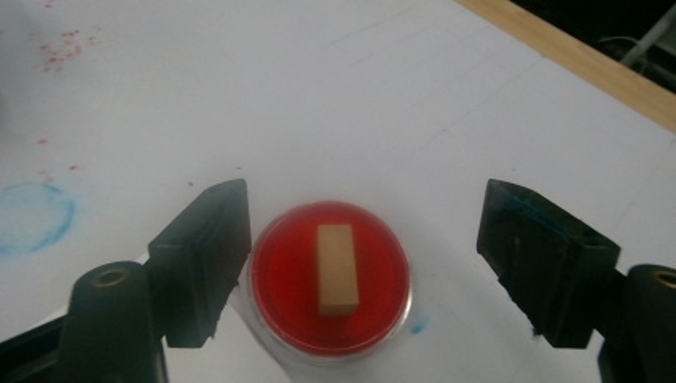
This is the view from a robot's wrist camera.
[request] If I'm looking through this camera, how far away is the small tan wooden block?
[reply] 14.5 cm.
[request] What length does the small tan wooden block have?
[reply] 3.7 cm.
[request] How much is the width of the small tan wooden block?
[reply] 1.6 cm.
